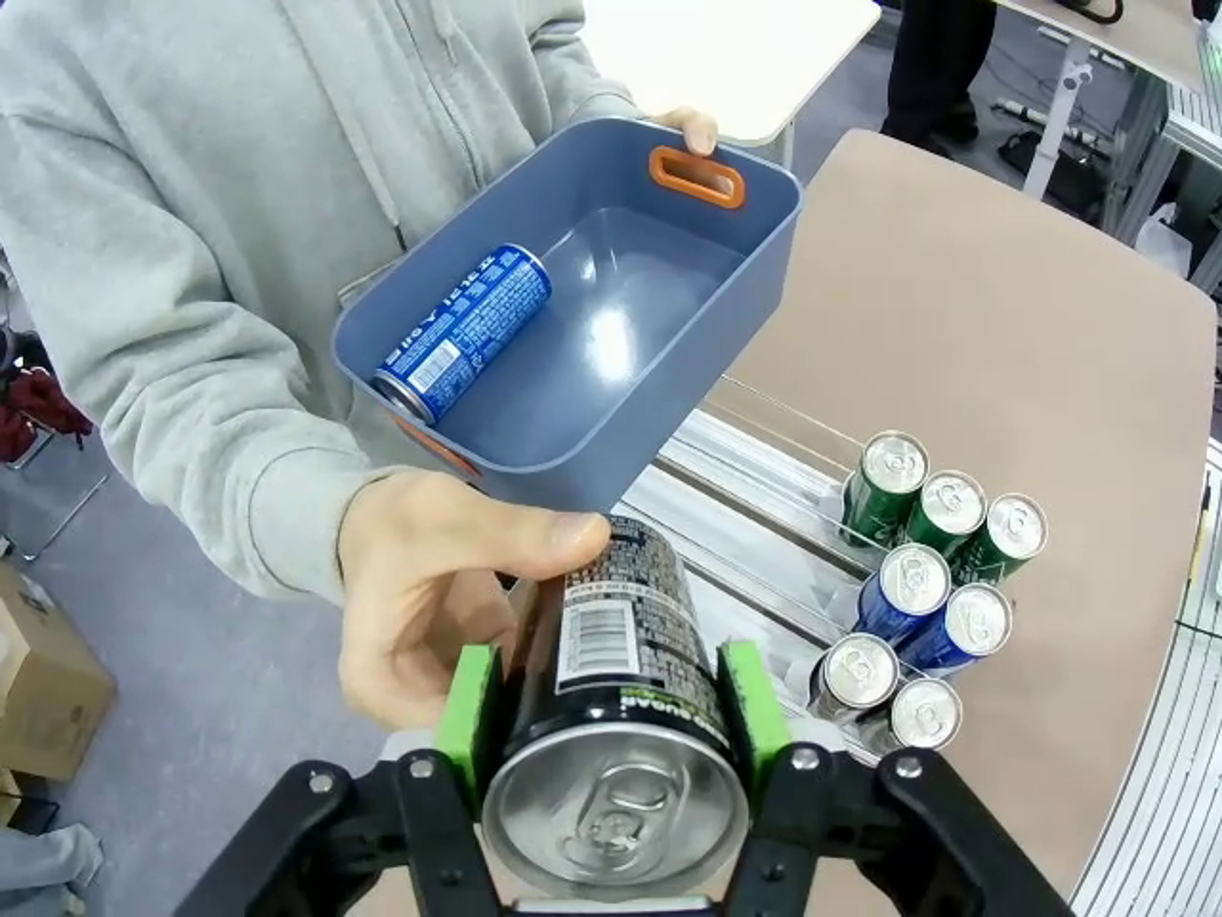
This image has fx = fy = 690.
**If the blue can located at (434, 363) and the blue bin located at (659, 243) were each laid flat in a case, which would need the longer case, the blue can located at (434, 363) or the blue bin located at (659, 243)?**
the blue bin

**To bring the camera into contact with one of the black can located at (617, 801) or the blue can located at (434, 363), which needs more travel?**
the blue can

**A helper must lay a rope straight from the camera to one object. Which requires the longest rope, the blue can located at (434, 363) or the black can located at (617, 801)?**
the blue can

